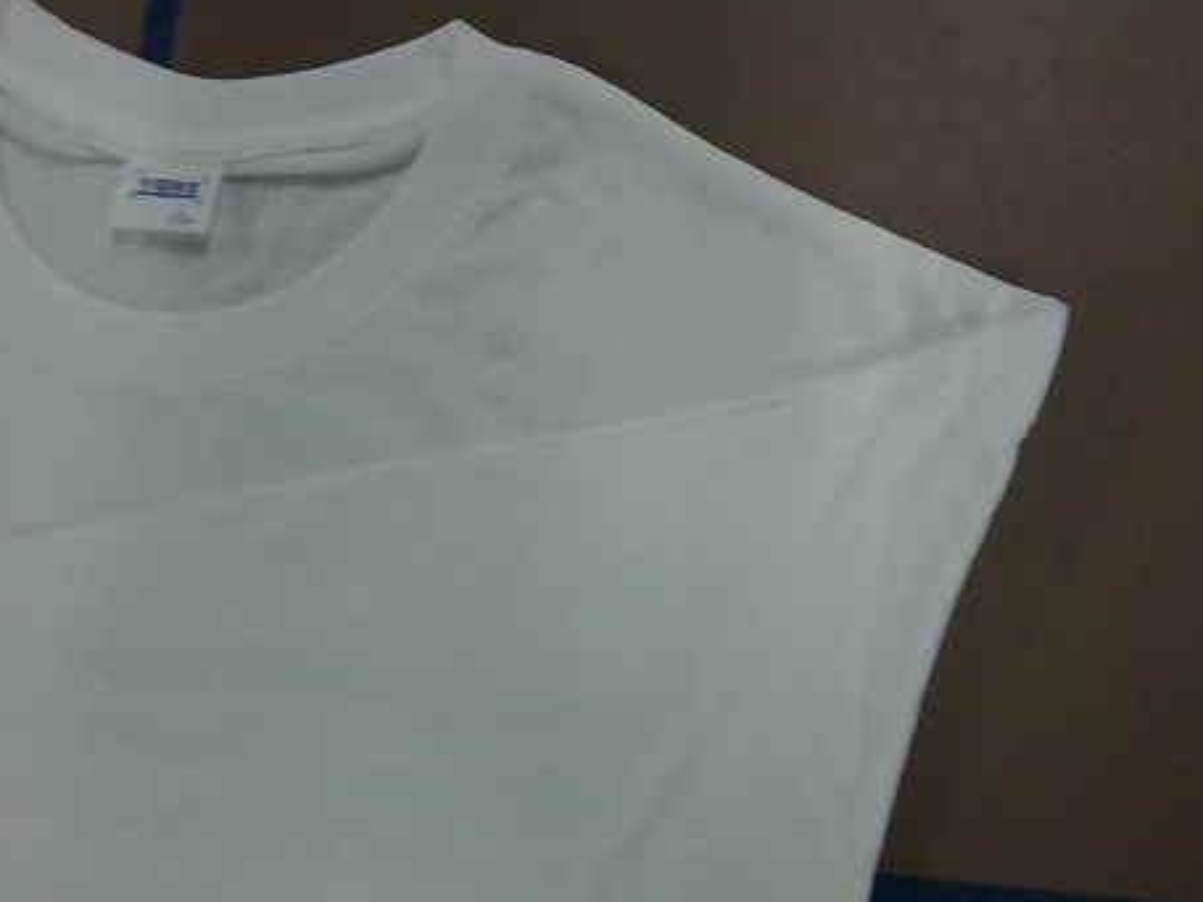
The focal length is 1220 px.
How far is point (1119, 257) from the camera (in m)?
0.366
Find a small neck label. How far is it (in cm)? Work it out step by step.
Pixel: (164, 193)
Endpoints: (117, 193), (212, 203)
Size in the image = √((212 - 117)² + (203 - 193)²) = 96 px
True size ≈ 3.0 cm
Depth = focal length × true size / size in the image = 1220 × 3.0 / 96 = 38.1 cm
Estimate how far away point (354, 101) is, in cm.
37.6
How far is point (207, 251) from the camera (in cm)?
37.3
